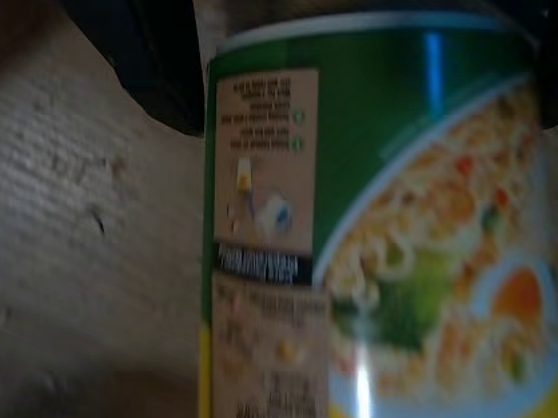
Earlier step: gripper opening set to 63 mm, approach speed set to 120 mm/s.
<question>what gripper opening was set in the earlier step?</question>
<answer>The gripper opening was set to 63 mm.</answer>
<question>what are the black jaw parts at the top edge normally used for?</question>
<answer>They're used for gripping and holding objects.</answer>
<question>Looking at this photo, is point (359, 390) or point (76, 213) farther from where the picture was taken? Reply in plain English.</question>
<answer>Point (76, 213) is the more distant one.</answer>
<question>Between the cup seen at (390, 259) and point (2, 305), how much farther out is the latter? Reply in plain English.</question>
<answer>Roughly 6.1 cm farther from the camera.</answer>
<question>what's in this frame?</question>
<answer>A blurry close-up of a green container with a picture of noodles, egg and greens on it, against a pale wood-like surface with dark gripper parts at the top.</answer>
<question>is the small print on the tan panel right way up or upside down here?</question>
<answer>The print looks upside down in this view.</answer>
